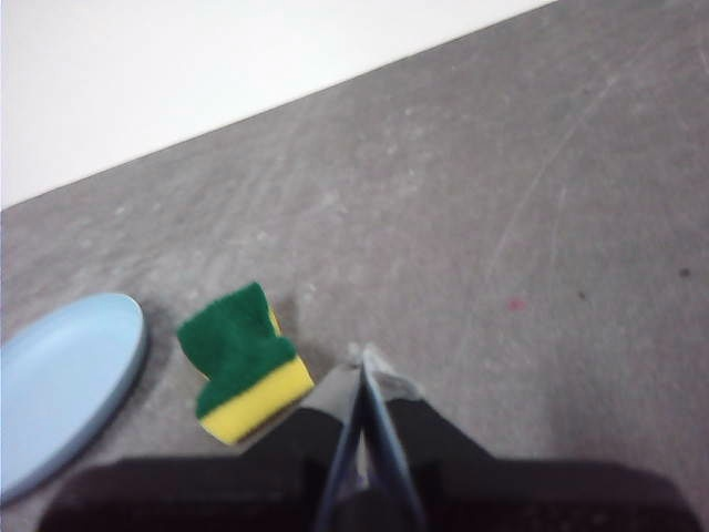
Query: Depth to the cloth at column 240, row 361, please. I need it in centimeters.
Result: ~30.4 cm
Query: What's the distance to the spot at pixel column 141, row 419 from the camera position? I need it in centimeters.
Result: ~35.4 cm
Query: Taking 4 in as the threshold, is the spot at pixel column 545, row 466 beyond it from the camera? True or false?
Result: False
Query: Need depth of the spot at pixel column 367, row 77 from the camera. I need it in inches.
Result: ~28.6 in
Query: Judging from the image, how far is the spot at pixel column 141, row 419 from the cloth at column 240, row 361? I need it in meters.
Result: ~0.108 m
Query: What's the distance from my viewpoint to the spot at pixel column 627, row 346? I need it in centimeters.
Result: ~25.4 cm
